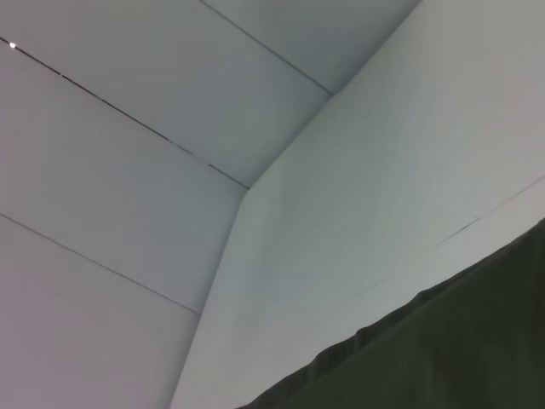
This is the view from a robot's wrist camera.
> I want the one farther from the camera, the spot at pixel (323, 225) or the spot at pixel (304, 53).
It's the spot at pixel (304, 53).
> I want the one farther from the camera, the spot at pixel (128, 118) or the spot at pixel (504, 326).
It's the spot at pixel (128, 118).
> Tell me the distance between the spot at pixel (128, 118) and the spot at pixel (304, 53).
47.1 centimeters
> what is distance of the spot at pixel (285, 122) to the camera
116.2 centimeters.
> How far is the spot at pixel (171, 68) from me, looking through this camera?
Estimated at 112.4 centimeters.
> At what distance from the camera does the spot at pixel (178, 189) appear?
Approximately 121.9 centimeters.
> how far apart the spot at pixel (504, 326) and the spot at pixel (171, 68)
Straight line: 94.7 centimeters.
